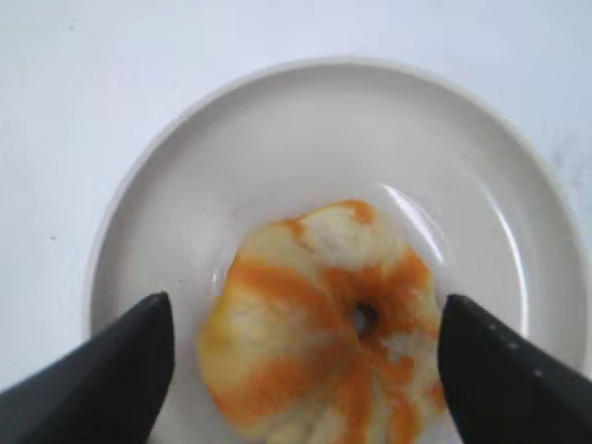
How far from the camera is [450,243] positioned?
0.731 ft

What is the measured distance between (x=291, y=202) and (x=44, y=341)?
0.12 m

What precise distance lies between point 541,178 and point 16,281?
244mm

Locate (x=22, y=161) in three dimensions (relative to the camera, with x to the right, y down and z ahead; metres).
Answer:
(-0.120, -0.020, 0.202)

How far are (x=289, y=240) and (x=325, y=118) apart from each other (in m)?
0.07

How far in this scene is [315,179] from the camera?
218mm

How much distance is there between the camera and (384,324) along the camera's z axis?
19.4cm

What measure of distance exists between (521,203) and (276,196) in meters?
0.12

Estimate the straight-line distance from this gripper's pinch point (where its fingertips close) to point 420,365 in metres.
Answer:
0.09

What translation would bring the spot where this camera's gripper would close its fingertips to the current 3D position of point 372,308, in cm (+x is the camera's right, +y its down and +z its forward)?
(3.1, 1.2, 7.6)

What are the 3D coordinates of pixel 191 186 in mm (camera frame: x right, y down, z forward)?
(-48, -9, 210)

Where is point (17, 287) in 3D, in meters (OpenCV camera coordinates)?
(-0.120, 0.035, 0.197)

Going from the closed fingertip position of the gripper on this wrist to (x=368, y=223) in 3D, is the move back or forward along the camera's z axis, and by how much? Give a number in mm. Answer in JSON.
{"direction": "forward", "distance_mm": 71}

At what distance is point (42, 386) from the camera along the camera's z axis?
77mm

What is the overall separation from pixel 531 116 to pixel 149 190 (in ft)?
0.64

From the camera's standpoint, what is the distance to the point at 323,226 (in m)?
0.19

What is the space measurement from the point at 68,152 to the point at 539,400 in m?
0.20

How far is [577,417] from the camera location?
0.220 ft

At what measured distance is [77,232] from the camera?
0.20 metres

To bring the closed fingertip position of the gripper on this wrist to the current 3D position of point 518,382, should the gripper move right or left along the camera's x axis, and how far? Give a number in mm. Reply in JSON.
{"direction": "right", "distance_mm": 37}

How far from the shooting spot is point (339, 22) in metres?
0.23

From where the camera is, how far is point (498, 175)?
0.23 metres
